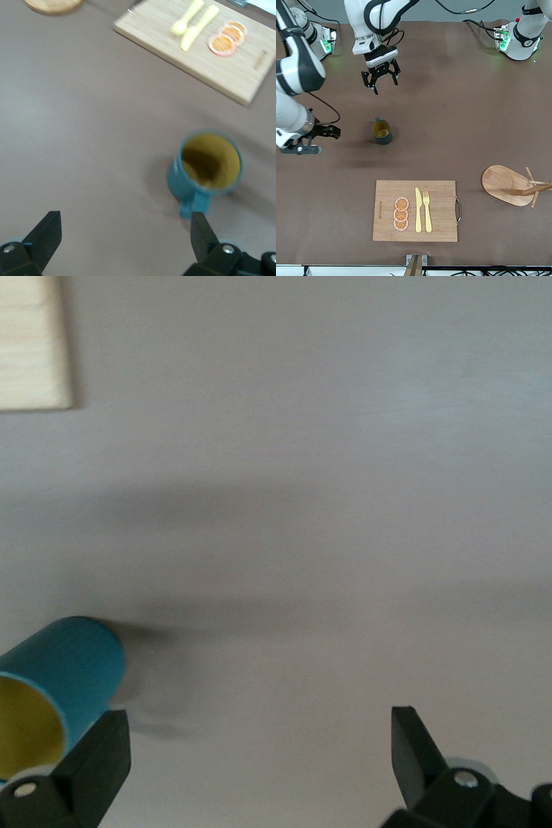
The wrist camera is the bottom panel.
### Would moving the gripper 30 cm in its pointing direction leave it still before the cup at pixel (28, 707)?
No

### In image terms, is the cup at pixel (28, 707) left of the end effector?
Yes

